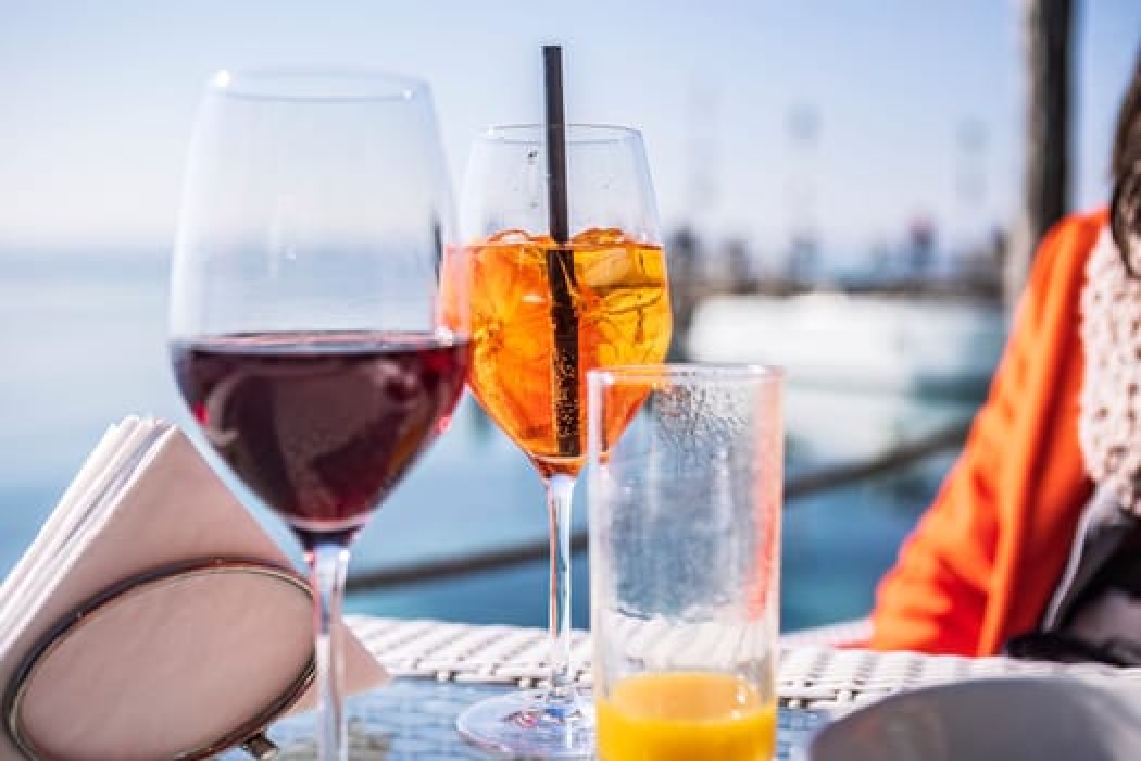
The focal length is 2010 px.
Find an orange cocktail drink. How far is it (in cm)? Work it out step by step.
Location: (531, 335)
Endpoints: (507, 433), (609, 231)
Apparent size = sqrt((609 - 507)**2 + (433 - 231)**2) = 226 px
Physical size ~ 8.5 cm
Distance from the camera = focal length * physical size / apparent size = 2010 * 8.5 / 226 = 75.6 cm
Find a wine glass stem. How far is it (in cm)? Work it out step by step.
Location: (559, 583)
Endpoints: (559, 475), (559, 701)
Apparent size = 701 - 475 = 226 px
Physical size ~ 8.6 cm
Distance from the camera = focal length * physical size / apparent size = 2010 * 8.6 / 226 = 76.5 cm
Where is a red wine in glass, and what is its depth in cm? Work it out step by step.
Location: (322, 414)
Endpoints: (194, 414), (450, 414)
Apparent size = 450 - 194 = 256 px
Physical size ~ 7.9 cm
Distance from the camera = focal length * physical size / apparent size = 2010 * 7.9 / 256 = 62.0 cm
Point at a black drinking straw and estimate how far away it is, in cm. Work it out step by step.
Location: (561, 255)
Endpoints: (553, 46), (570, 455)
Apparent size = sqrt((570 - 553)**2 + (455 - 46)**2) = 409 px
Physical size ~ 15.4 cm
Distance from the camera = focal length * physical size / apparent size = 2010 * 15.4 / 409 = 75.7 cm
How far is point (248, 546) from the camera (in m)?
0.73
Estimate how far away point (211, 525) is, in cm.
72.4
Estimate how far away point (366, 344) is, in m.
0.61
